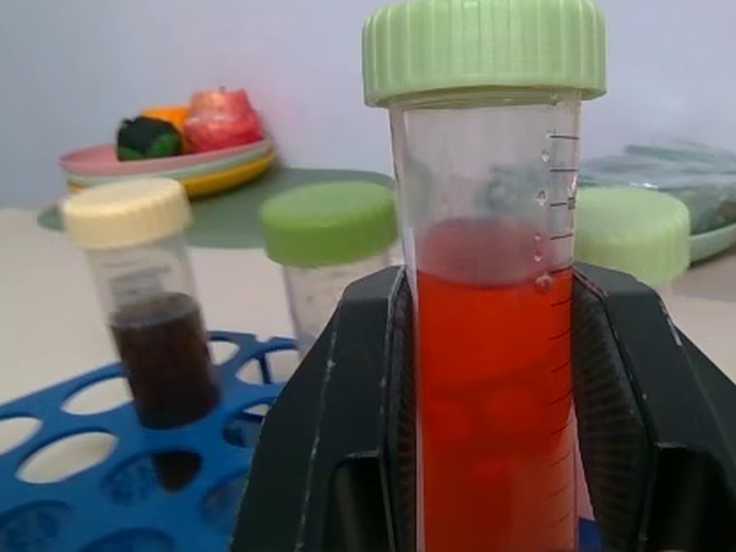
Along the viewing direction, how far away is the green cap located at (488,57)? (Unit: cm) About 7.7 centimetres
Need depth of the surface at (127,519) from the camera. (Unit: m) About 0.178 metres
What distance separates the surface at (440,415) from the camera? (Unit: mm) About 95 millimetres
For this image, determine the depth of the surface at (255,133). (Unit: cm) About 72.6 centimetres
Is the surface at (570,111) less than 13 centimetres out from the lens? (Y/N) Y
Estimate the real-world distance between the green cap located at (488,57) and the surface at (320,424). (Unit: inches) About 1.7 inches
